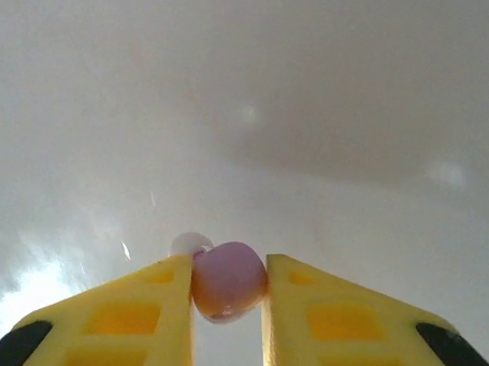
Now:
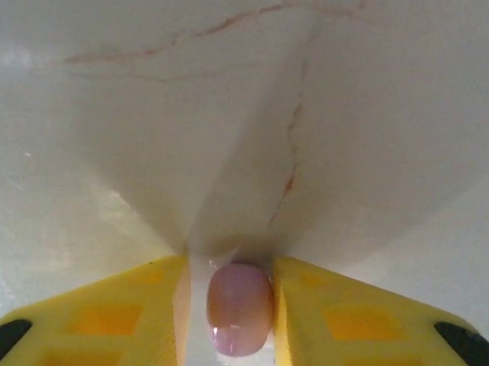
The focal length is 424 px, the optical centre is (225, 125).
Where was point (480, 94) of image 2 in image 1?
out of view
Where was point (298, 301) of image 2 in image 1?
on the gripper
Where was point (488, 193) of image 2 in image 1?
out of view
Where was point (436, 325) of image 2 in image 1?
on the gripper
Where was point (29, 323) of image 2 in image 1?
on the gripper
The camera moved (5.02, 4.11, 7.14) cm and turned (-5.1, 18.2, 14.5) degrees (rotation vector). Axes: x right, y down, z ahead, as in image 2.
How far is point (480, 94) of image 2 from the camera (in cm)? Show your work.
Match in image 1: out of view, so can't triangulate
Estimated depth ≈ 6.8 cm
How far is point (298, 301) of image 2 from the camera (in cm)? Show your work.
Match in image 1: it moves with the camera, so can't triangulate
Estimated depth ≈ 7.0 cm
